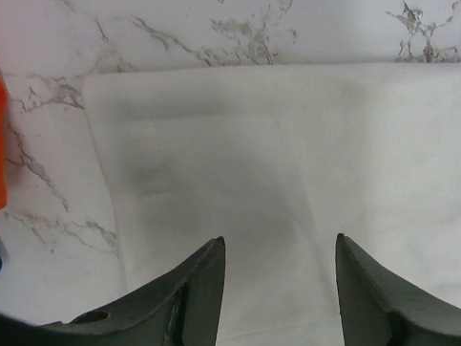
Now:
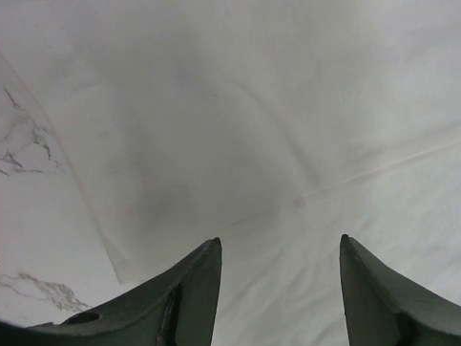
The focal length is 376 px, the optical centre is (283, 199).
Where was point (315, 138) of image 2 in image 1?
[394, 90]
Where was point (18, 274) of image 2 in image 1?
[86, 222]
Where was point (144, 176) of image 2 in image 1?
[223, 121]
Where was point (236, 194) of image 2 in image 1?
[312, 146]
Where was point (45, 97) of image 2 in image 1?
[133, 32]
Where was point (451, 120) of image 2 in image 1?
out of view
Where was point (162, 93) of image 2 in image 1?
[248, 34]
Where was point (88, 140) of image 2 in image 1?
[171, 79]
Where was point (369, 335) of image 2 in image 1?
on the gripper
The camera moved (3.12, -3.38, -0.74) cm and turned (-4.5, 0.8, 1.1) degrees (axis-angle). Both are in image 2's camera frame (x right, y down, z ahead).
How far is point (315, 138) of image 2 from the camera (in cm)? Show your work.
Same point in image 1: (394, 90)
Lens distortion: small
Without the rotation = (394, 90) rotated by (4.5, -0.8, -1.1) degrees = (389, 56)
Parallax in y = 56 - 138 = -82 px
Pixels from centre = 56 - 199 = -143 px
Depth = (focal length × move down - pixels from centre × move ahead) / parallax = (376 × (-3.38) - (-143) × (-0.74)) / (-82) = (-1270.88 - 105.82) / (-82) = -1376.7 / (-82) = 16.8 cm
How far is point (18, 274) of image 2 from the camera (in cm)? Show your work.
Same point in image 1: (86, 222)
Lens distortion: small
Without the rotation = (86, 222) rotated by (4.5, -0.8, -1.1) degrees = (80, 196)
Parallax in y = 196 - 274 = -78 px
Pixels from centre = 196 - 199 = -3 px
Depth = (focal length × move down - pixels from centre × move ahead) / parallax = (376 × (-3.38) - (-3) × (-0.74)) / (-78) = (-1270.88 - 2.22) / (-78) = -1273.1 / (-78) = 16.3 cm
